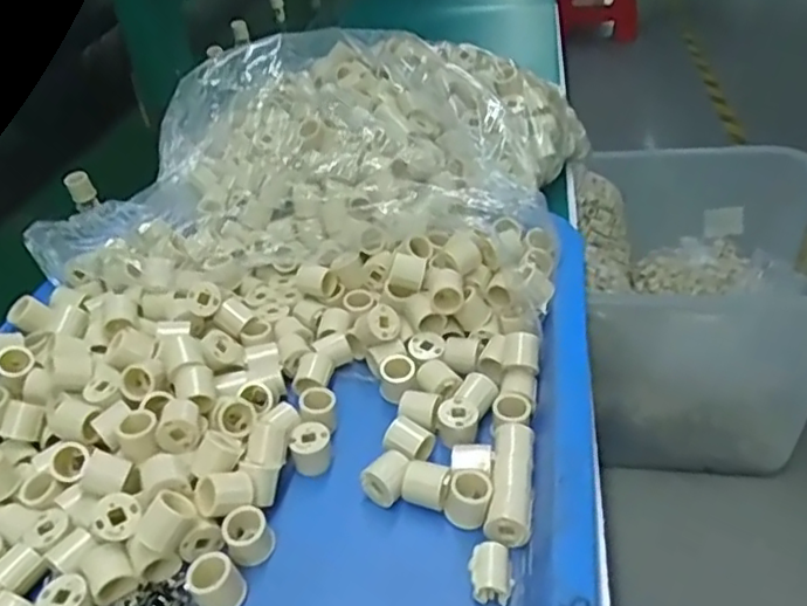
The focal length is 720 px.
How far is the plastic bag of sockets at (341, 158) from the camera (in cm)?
52.5
